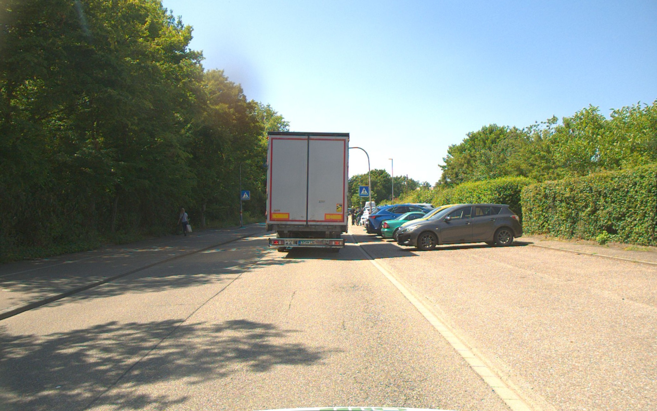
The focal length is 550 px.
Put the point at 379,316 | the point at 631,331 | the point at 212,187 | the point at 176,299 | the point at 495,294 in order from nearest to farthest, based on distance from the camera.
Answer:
the point at 631,331 < the point at 379,316 < the point at 495,294 < the point at 176,299 < the point at 212,187

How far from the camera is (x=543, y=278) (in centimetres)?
1124

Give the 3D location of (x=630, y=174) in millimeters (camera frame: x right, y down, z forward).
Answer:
(8320, -733, 15497)

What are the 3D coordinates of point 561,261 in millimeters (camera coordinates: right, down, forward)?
(5833, 1435, 14149)

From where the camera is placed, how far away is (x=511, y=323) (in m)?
7.16

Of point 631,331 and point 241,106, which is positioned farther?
point 241,106

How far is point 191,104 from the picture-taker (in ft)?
113

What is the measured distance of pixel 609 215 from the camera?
54.9 feet

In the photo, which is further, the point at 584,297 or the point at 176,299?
the point at 176,299

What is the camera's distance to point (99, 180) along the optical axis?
80.2 ft

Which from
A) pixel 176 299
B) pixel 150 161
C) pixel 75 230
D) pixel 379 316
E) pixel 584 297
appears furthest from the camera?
pixel 150 161

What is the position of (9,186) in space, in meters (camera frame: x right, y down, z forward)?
(-9.61, -0.45, 16.38)

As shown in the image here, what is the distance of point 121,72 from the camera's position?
18110 mm

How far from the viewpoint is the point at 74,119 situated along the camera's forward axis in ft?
75.9

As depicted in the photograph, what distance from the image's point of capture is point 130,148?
28248mm

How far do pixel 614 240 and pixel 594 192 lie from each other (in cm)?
160

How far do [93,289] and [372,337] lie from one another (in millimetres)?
7984

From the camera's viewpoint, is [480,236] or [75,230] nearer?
[480,236]

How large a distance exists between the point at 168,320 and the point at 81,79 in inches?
491

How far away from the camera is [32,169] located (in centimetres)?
1580

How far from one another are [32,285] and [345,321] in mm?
9153

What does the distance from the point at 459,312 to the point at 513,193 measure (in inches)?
769

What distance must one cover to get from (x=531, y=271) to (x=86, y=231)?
766 inches
